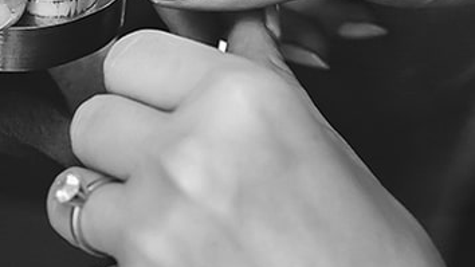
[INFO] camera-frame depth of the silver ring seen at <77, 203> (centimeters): 42
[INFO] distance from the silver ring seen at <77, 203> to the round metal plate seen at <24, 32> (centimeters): 4
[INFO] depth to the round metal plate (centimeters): 44
